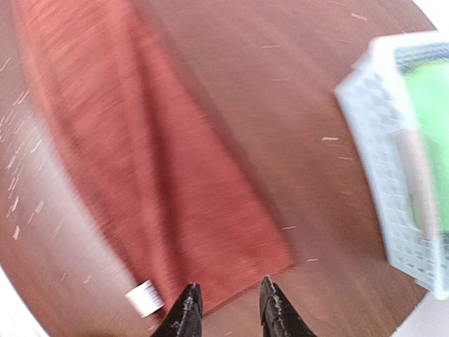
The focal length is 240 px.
Question: If the gripper needs to retreat from the small white tag at (144,298), does it go left or right from the camera's viewpoint?
Answer: right

Question: Which way should the camera pan to bring the small white tag at (144,298) to the middle of the frame: right or left?
Answer: left

